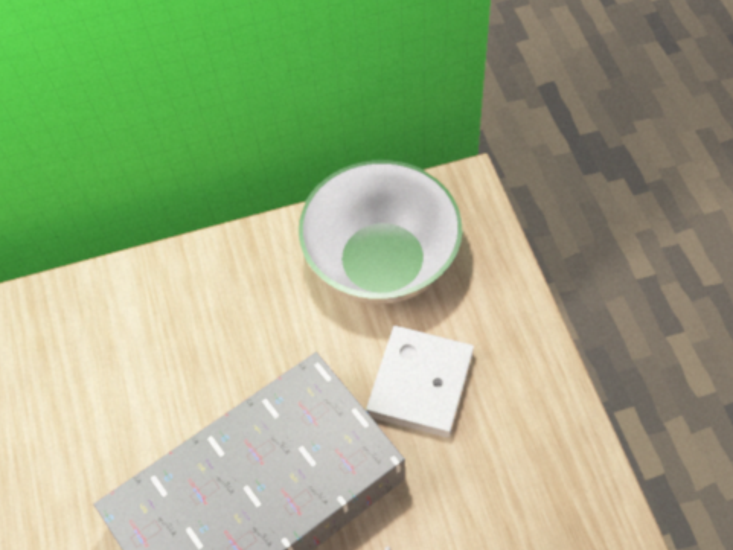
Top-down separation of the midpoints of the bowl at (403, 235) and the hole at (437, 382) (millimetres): 142 millimetres
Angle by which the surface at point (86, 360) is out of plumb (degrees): 90°
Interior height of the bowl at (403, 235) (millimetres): 53 millimetres
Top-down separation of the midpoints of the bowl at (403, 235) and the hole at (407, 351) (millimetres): 107 millimetres
